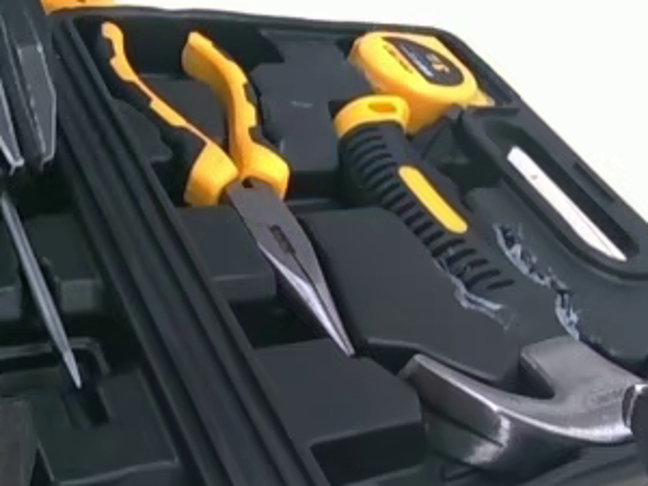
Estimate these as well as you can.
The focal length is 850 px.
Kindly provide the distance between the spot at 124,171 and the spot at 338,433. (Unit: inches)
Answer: approximately 3.9 inches
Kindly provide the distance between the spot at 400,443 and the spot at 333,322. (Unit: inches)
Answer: approximately 1.5 inches
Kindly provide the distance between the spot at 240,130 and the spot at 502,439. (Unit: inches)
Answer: approximately 5.1 inches
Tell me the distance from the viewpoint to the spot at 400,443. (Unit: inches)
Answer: approximately 8.1 inches
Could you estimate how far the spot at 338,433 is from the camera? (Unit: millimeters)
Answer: approximately 197 millimeters
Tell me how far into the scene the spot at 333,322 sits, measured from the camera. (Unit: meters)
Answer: approximately 0.227 meters
